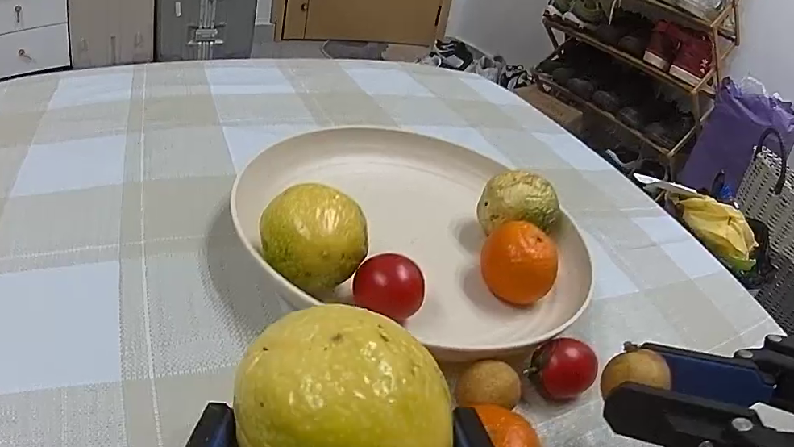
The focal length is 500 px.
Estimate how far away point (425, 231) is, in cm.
28.0
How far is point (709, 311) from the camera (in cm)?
28.0
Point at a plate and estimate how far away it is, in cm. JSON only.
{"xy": [417, 186], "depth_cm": 31.5}
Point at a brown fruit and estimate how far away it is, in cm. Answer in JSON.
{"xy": [642, 365], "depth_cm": 14.7}
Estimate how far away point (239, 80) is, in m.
0.439
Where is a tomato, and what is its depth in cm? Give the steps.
Pixel: (386, 281)
Edge pixels: (356, 271), (423, 297)
Apparent size = sqrt((423 - 356)^2 + (297 - 271)^2) = 72 px
True size: about 3.1 cm
Distance from the camera = focal length * true size / apparent size = 500 * 3.1 / 72 = 21.5 cm
